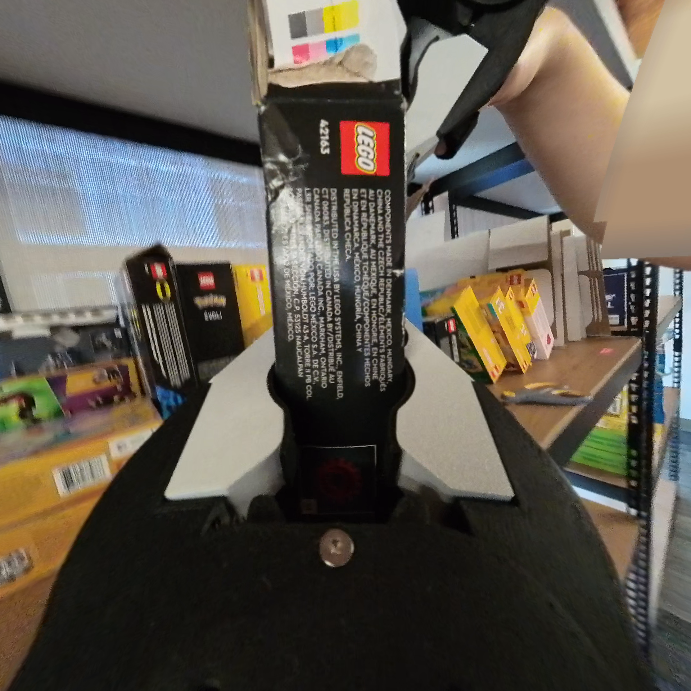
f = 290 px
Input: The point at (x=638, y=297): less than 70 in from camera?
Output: Yes.
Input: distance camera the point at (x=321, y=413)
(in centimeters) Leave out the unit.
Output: 9.7
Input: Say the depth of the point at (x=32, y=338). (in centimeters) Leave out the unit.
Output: 39.3
